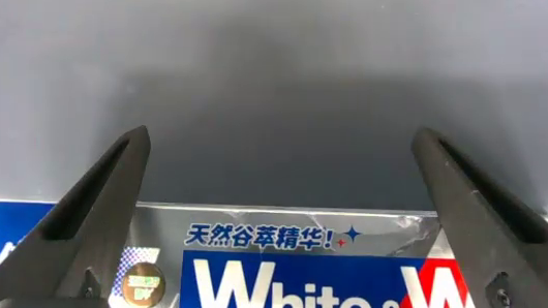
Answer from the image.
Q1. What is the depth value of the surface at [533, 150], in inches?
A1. 7.0 inches

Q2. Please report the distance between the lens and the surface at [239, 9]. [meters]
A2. 0.196 meters

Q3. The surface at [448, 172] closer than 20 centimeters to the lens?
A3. Yes

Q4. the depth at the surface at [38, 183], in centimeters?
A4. 16.8 centimeters

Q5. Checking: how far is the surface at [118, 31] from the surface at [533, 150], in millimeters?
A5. 230 millimeters

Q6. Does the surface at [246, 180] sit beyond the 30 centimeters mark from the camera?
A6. No

